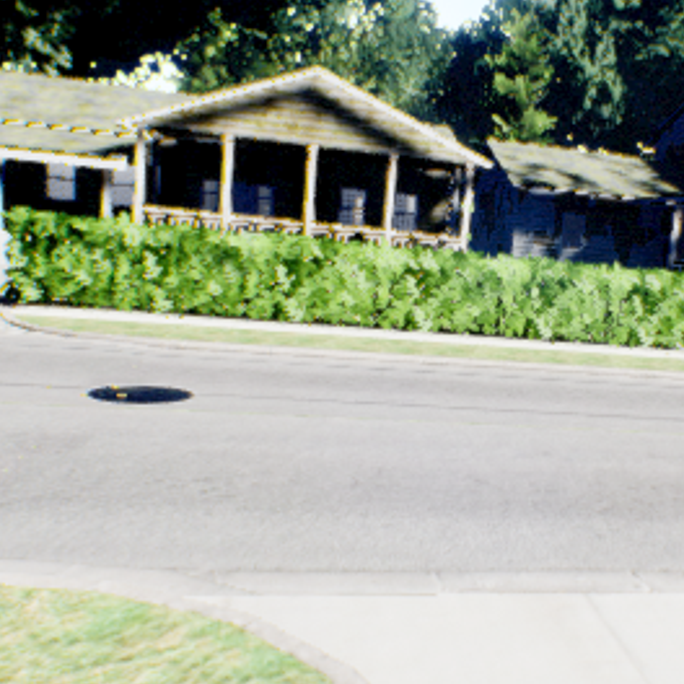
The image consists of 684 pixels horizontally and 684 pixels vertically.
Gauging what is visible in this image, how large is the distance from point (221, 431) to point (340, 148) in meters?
19.5

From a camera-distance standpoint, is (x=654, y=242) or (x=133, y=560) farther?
(x=654, y=242)

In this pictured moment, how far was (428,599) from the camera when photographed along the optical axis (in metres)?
4.89

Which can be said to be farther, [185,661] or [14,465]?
[14,465]

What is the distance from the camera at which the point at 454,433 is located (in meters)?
9.07

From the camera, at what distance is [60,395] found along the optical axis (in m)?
9.99

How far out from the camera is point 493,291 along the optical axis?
1740cm

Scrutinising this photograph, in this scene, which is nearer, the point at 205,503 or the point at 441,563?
the point at 441,563

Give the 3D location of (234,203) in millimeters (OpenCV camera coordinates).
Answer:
(-3492, -4863, 30685)

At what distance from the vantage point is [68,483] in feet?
22.6

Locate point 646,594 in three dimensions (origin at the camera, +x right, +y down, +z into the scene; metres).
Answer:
(1.94, 1.61, 4.97)

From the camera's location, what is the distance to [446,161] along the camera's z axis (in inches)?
1065

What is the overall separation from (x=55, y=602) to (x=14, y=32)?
56.5 metres

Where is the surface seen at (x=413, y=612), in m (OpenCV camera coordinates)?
(0.43, 1.55, 4.71)

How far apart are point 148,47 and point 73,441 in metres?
62.9

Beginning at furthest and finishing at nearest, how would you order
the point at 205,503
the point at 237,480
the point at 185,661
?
the point at 237,480 → the point at 205,503 → the point at 185,661

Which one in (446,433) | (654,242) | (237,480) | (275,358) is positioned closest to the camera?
(237,480)

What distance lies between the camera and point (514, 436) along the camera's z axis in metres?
9.08

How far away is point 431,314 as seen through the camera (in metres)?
17.3

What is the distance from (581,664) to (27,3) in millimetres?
58965

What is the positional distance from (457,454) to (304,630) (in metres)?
3.96

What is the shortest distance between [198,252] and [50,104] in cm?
1727

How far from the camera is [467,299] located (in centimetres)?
1725
